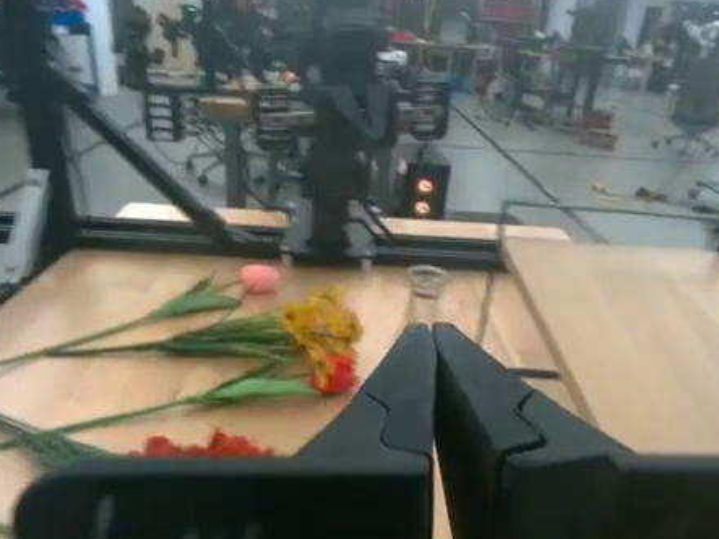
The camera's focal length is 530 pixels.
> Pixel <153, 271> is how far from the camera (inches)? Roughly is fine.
About 27 inches
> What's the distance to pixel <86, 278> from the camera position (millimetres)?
About 652 millimetres
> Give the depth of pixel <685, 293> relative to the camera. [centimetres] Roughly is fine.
About 38 centimetres
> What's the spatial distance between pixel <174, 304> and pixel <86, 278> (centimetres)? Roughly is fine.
About 14 centimetres
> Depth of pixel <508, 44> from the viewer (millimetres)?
About 4318 millimetres
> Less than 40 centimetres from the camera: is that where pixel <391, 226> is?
No
